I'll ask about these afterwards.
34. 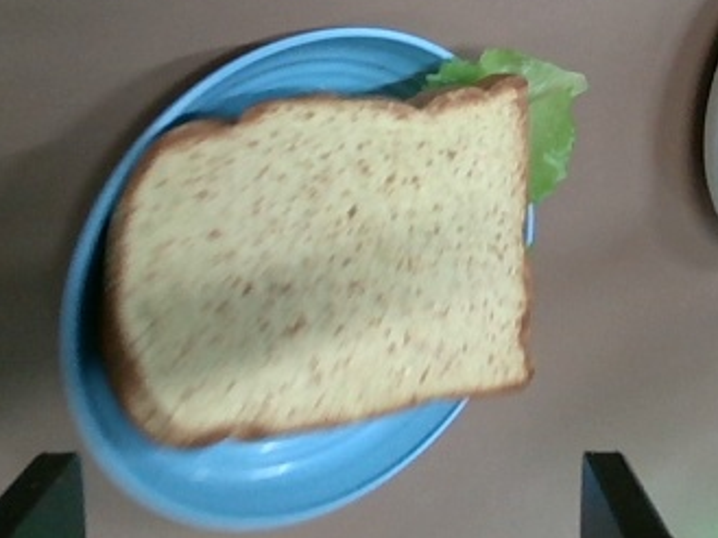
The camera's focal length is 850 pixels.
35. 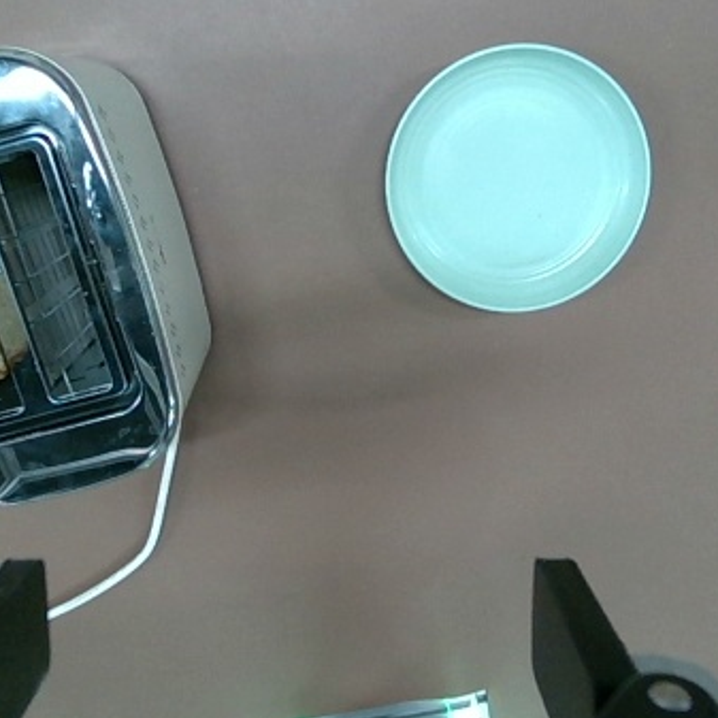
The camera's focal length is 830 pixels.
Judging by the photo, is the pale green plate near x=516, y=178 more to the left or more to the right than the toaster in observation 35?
Right.

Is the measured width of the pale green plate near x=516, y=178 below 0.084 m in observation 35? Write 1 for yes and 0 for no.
0

